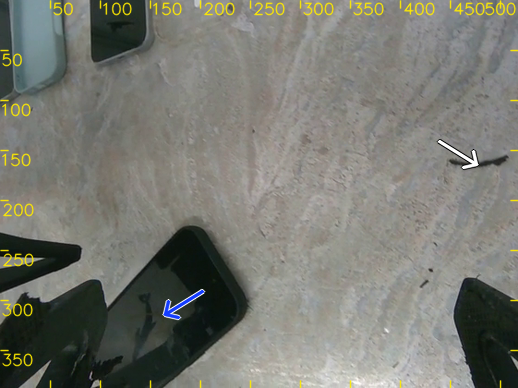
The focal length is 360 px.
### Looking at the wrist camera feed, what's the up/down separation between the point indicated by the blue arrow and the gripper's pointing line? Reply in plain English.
Estimate: 13.0 cm down.

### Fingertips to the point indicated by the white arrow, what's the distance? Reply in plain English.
Approximately 13.4 cm.

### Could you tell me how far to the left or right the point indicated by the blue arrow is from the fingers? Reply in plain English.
8.0 cm left, roughly.

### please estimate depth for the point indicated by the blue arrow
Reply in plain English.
About 25.2 cm from the camera.

